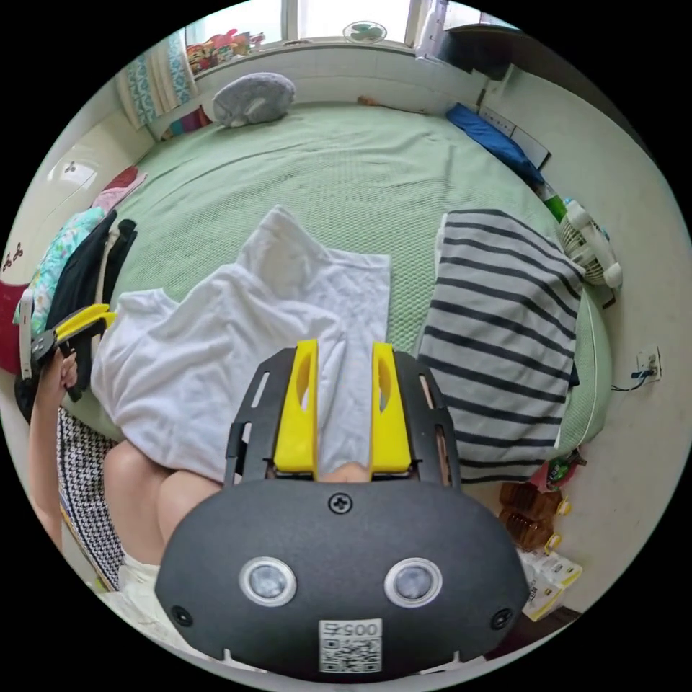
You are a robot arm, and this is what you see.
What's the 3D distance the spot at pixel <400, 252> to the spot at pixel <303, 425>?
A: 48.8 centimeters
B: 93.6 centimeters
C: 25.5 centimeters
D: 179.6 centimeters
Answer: C: 25.5 centimeters
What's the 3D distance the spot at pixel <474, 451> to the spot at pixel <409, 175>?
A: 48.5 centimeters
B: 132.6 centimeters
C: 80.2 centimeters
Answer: A: 48.5 centimeters
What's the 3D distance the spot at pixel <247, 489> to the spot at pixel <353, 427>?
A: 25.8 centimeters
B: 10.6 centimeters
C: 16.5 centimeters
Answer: C: 16.5 centimeters
